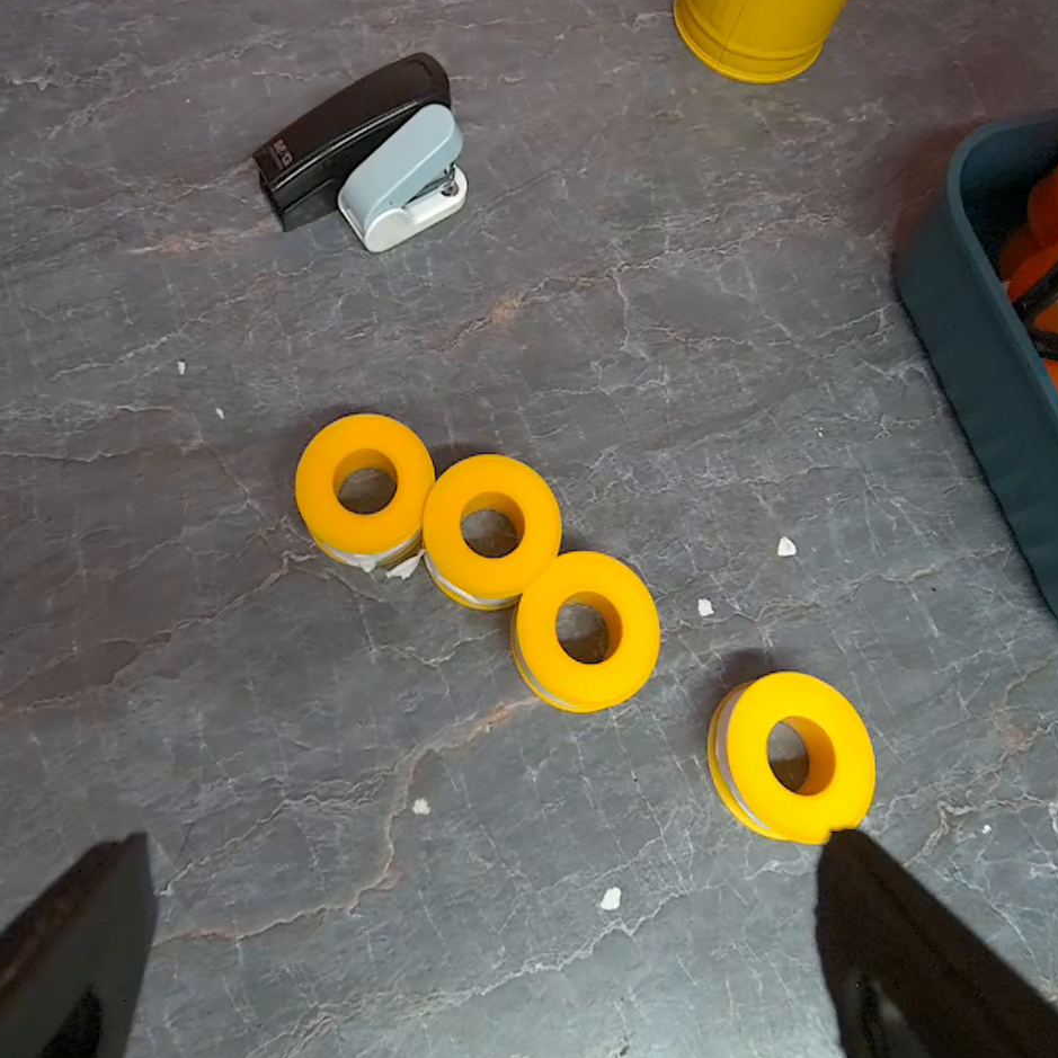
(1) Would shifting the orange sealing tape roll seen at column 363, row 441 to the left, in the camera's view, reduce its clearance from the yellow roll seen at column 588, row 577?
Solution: No
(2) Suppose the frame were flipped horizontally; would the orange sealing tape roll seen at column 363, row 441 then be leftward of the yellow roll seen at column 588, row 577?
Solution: No
